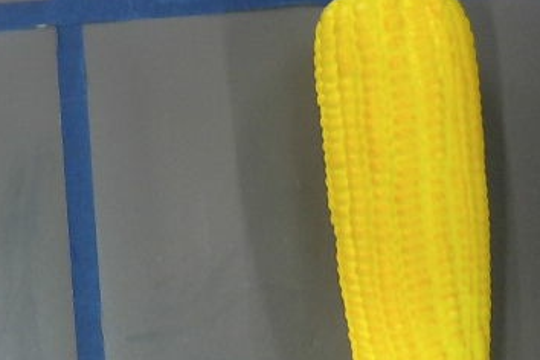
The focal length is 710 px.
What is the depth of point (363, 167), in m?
0.219
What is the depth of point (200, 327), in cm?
25.7
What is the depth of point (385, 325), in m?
0.222
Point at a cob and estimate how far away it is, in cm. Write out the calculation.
Pixel: (409, 260)
Opposite edges: (337, 262), (491, 247)
Size in pixels = √((491 - 337)² + (262 - 247)²) = 155 px
Actual size ≈ 4.8 cm
Distance = focal length · actual size / size in pixels = 710 · 4.8 / 155 = 22.0 cm
